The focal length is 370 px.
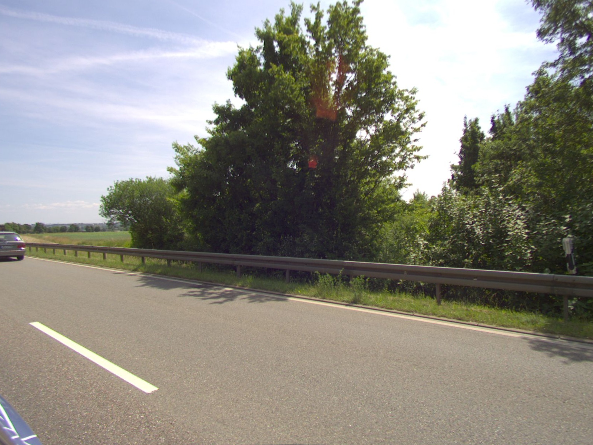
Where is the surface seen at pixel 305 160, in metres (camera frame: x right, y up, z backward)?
(0.36, 2.33, -14.28)

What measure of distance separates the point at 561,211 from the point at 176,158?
13681 mm

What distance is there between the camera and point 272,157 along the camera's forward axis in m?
13.8

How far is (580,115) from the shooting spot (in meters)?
8.29

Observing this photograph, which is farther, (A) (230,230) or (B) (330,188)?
(A) (230,230)

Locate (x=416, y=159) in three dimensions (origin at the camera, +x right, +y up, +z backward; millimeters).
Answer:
(4198, 2140, -13005)

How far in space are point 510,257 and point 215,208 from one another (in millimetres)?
12757

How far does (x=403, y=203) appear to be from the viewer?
12.5 meters

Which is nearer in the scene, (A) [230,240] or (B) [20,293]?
(B) [20,293]

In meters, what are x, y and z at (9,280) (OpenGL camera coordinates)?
(-8.86, -1.74, -11.30)

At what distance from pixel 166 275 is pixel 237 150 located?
567cm

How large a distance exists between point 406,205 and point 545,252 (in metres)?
5.06

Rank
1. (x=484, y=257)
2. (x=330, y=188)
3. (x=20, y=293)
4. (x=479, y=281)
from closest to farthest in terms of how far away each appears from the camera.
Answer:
(x=479, y=281), (x=20, y=293), (x=484, y=257), (x=330, y=188)

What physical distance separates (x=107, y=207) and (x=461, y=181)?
30.9 meters

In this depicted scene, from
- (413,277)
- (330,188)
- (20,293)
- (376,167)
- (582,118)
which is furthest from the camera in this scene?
(376,167)

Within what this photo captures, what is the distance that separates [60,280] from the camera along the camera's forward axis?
1125 centimetres

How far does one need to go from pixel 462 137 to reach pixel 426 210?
1582 centimetres

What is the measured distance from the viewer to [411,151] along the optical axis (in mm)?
12069

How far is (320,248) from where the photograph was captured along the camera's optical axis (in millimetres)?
12264

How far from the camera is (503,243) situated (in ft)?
28.7

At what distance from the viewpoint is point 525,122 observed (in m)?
8.52

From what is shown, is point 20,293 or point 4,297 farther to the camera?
point 20,293

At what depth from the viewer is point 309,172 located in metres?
14.5
